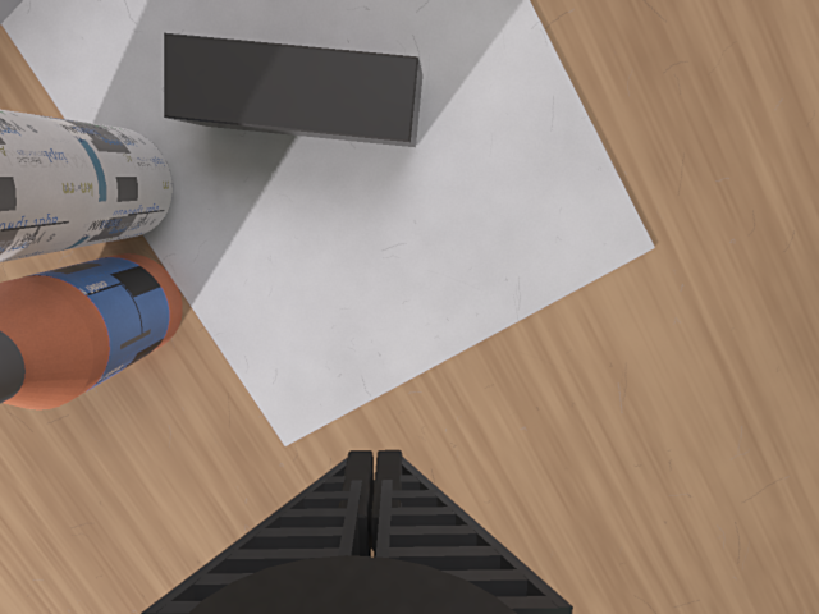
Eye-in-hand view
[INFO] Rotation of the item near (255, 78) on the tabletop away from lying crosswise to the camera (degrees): 6
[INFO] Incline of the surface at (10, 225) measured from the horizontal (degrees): 90
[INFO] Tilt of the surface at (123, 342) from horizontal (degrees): 90
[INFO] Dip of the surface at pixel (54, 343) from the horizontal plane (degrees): 59
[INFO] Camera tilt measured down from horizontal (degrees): 77
